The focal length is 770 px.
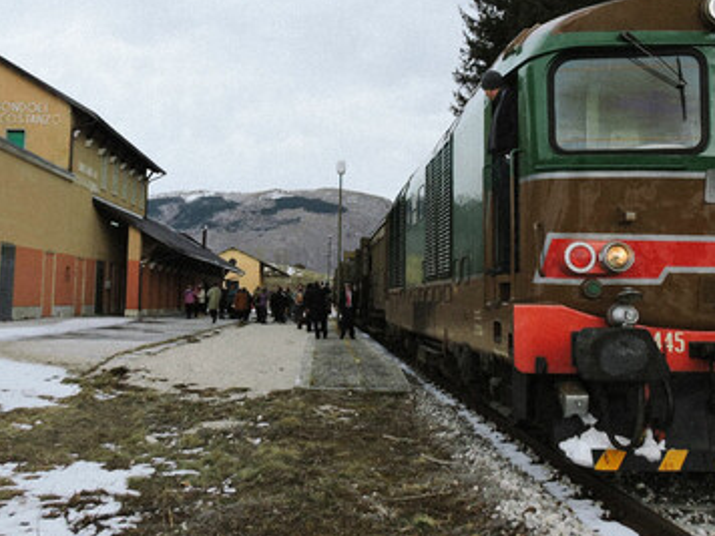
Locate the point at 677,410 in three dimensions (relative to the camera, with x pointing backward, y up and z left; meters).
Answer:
(-4.78, -0.85, -1.93)

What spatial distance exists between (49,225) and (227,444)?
19.9 meters

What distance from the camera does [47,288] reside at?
24685mm

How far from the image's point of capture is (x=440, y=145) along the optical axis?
9407 mm

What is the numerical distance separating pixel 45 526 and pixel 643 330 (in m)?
3.63

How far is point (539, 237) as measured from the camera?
5.02m

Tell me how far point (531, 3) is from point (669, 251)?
18061 mm

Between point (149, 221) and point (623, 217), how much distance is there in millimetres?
35807

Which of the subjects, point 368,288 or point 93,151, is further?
point 93,151

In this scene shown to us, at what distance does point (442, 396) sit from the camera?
34.0 ft

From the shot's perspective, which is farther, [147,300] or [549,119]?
[147,300]

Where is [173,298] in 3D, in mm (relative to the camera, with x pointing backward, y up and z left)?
(-39783, -1538, 9571)

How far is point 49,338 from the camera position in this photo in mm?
16488

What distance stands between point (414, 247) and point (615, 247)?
684 centimetres

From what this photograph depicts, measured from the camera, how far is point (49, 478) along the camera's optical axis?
5533 mm

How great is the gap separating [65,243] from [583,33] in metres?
24.0

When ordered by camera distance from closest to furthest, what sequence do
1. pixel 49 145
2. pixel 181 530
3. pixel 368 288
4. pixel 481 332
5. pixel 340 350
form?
1. pixel 181 530
2. pixel 481 332
3. pixel 340 350
4. pixel 368 288
5. pixel 49 145

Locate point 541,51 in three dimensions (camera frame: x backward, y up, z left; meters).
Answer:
(-5.19, 1.48, -1.25)

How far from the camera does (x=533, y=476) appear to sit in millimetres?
5845

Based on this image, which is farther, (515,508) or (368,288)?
(368,288)

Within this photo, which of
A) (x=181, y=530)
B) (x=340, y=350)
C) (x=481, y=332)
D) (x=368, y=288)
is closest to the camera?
(x=181, y=530)

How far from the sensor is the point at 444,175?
8865mm

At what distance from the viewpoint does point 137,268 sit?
30.8m
